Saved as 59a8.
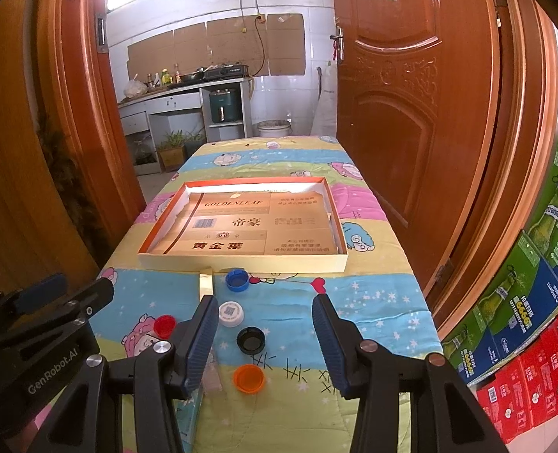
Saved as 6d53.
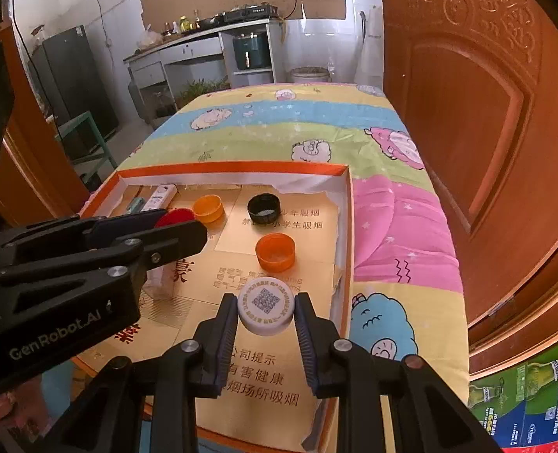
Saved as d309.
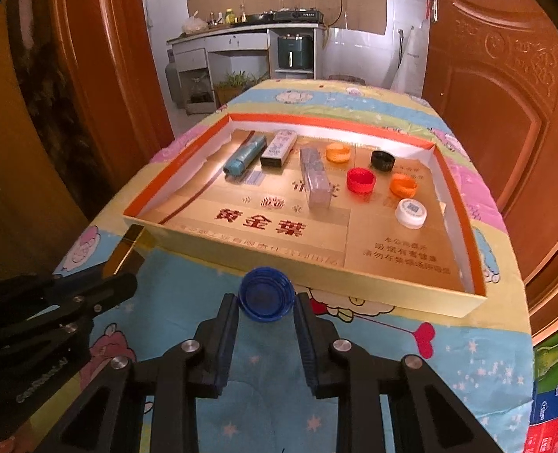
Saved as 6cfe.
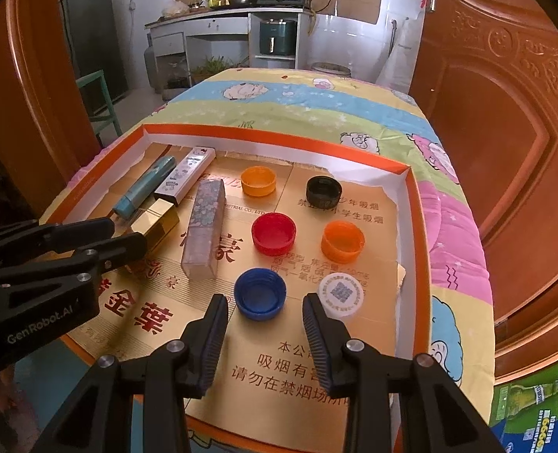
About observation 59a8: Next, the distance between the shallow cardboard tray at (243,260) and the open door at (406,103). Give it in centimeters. 72.6 cm
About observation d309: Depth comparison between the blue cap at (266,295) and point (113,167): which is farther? Point (113,167)
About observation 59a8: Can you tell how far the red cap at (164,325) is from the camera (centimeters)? 24.6 cm
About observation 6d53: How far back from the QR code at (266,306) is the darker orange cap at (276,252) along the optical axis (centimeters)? 7.6 cm
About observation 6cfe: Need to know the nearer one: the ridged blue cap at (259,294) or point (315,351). Point (315,351)
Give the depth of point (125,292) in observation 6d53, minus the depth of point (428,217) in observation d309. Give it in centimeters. -14.3 cm
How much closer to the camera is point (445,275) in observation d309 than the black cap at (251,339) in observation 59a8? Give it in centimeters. 8.8 cm
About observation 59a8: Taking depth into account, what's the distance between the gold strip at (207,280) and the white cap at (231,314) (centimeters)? 6.3 cm
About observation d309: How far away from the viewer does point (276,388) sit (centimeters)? 11.9 cm
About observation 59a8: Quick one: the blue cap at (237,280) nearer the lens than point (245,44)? Yes
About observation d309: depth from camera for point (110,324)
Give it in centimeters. 14.4 cm
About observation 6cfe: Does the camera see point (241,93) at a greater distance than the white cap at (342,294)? Yes
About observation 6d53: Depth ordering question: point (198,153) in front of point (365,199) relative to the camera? No
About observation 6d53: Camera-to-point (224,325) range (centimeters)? 9.1 cm
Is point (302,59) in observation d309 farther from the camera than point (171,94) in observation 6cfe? No
